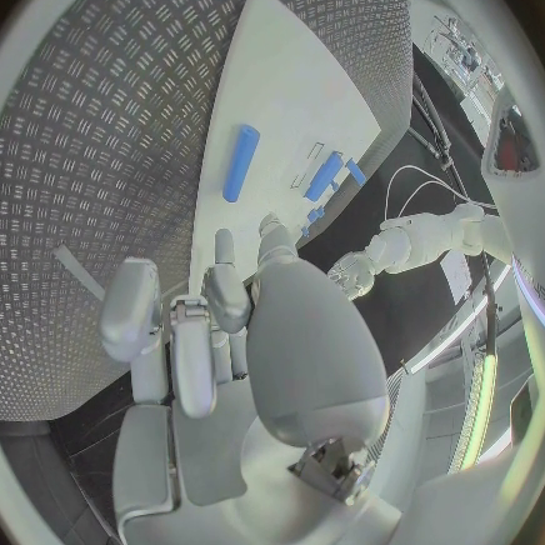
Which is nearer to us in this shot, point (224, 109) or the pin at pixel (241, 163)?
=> point (224, 109)
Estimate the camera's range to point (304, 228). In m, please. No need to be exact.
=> 0.41 m
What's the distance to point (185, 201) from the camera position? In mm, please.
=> 124 mm
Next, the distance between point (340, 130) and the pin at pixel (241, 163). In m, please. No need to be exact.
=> 0.16 m
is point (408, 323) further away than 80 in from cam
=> no
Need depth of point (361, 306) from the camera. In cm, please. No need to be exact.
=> 111 cm
